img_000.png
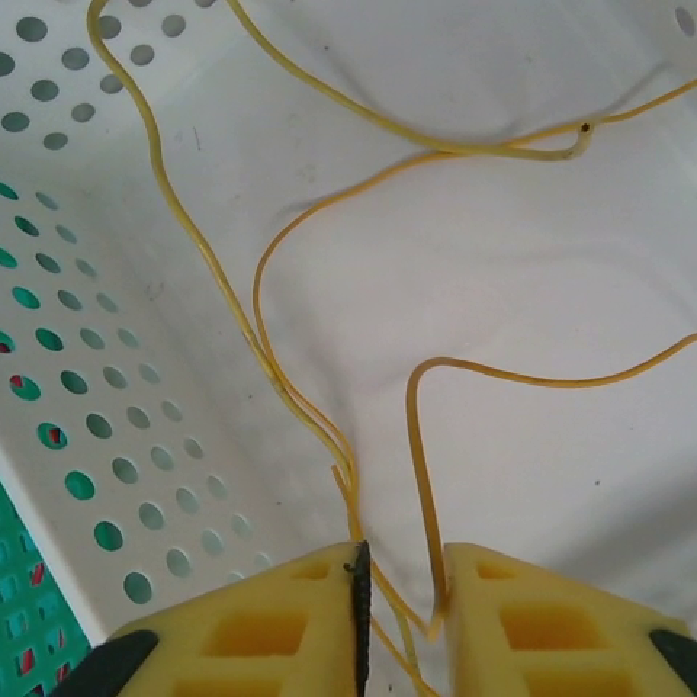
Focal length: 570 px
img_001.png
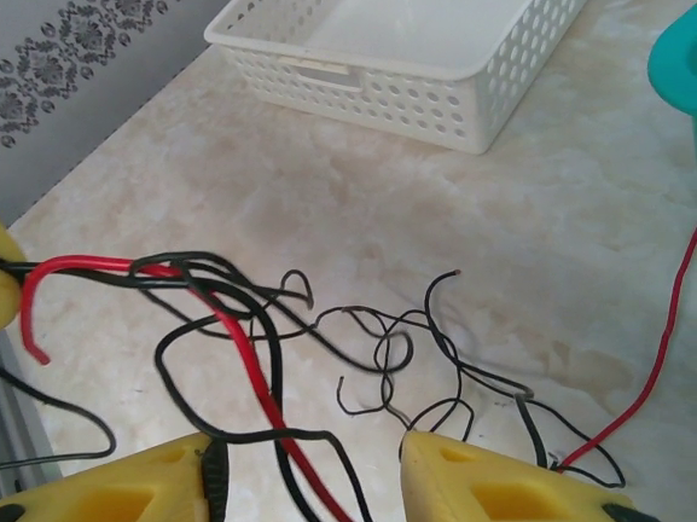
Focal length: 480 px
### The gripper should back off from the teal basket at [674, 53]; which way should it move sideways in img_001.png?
Left

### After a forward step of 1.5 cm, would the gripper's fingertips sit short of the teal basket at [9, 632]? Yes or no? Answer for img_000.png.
Yes

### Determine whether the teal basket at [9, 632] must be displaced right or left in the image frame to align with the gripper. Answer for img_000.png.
Right

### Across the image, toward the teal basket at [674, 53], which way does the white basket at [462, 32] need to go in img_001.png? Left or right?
Right

